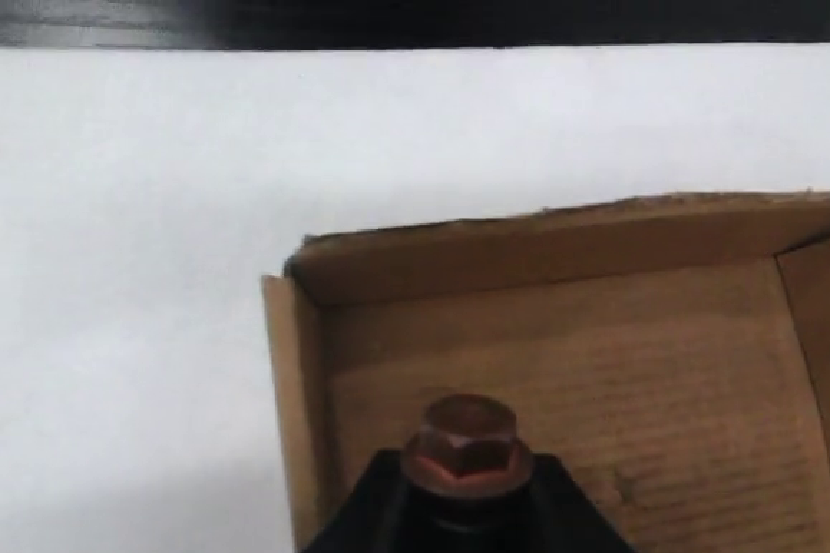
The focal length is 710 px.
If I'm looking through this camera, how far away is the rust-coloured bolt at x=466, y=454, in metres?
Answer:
About 0.102 m.
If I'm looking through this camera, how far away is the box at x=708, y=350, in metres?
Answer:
About 0.203 m.
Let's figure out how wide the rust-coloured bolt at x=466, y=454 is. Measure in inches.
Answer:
About 0.7 in.
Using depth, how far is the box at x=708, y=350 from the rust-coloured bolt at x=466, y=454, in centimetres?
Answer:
About 12.3 cm.
